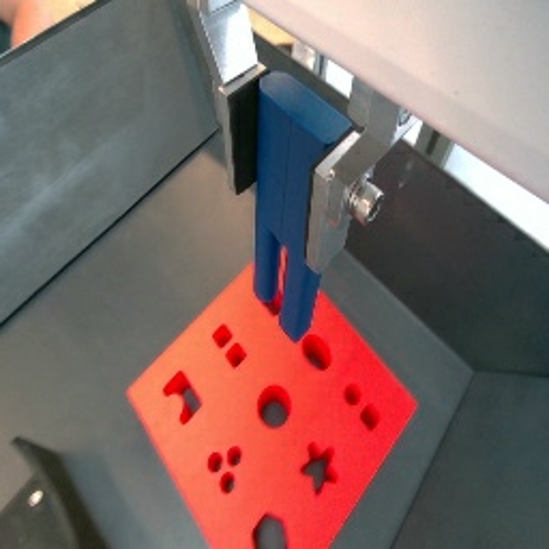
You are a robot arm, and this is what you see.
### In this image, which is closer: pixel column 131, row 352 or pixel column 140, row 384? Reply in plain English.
Pixel column 140, row 384.

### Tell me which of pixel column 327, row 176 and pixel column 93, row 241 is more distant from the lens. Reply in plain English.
Looks like pixel column 93, row 241.

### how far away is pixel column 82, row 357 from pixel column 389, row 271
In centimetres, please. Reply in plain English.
It's about 42.3 cm.

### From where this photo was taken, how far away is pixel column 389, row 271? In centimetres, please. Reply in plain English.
About 46.4 cm from the camera.

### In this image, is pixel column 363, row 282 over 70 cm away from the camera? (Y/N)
N

